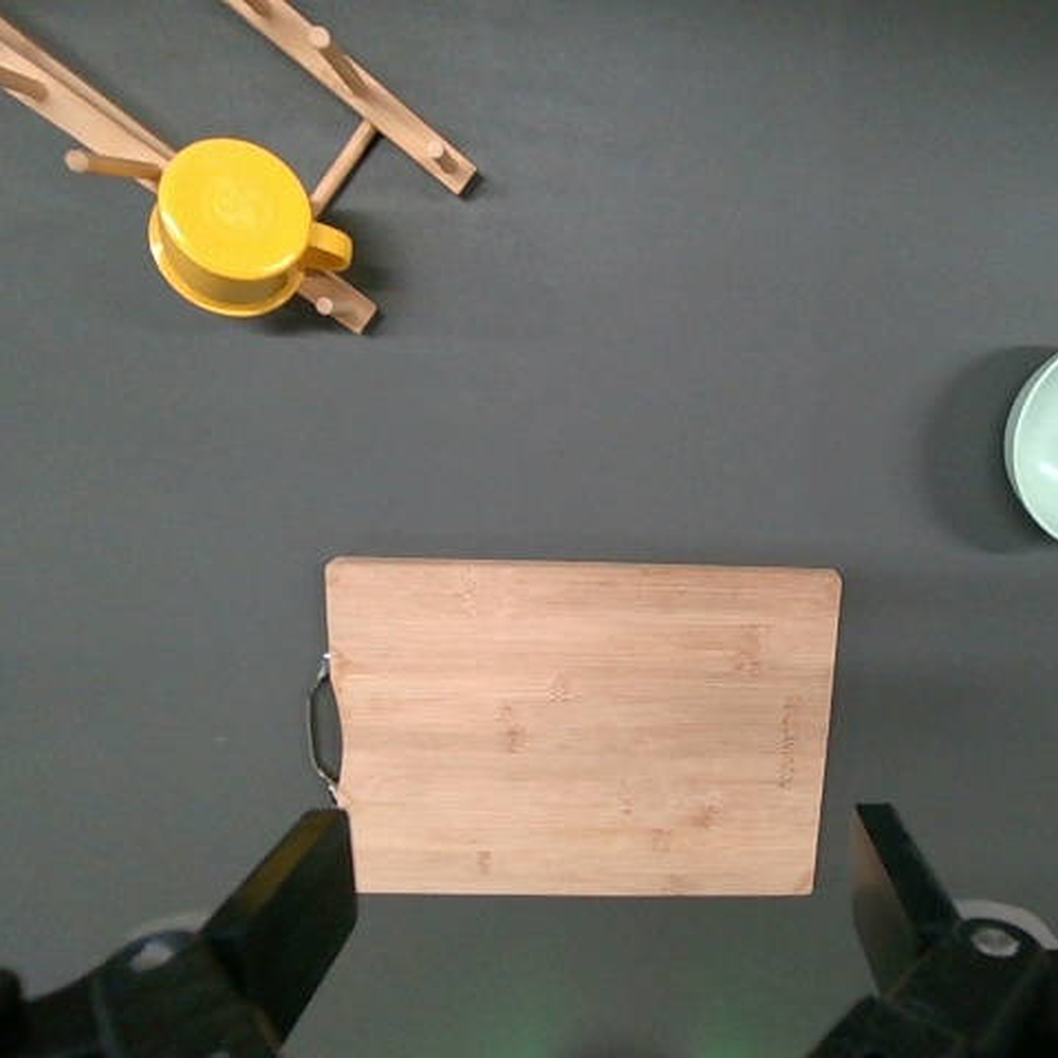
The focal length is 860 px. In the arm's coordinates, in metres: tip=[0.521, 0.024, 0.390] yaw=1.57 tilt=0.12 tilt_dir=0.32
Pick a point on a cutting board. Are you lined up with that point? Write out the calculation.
Cutting board: at (583, 728)
Going straight down, the gripper lands at: (619, 512)
Offset right in the picture ≈ -0.029 m
Offset up in the picture ≈ -0.144 m
Picture right, in the arm's axes = (cos(yaw), sin(yaw)) = (cos(1.57), sin(1.57)) = (0.001, 1.000)
Picture up, in the arm's axes = (-sin(yaw), cos(yaw)) = (-1.000, 0.001)
Move = offset right · picture right + offset up · picture up = -0.029 · (0.001, 1.000) + (-0.144) · (-1.000, 0.001) = (0.144, -0.029) m
Goal = tip + move = (0.521, 0.024) + (0.144, -0.029) = (0.665, -0.005) m
Length of the move = √(0.144² + (-0.029)²) = 0.147 m
Lined up (within 0.02 m)? 0.147 ≥ 0.02, so no
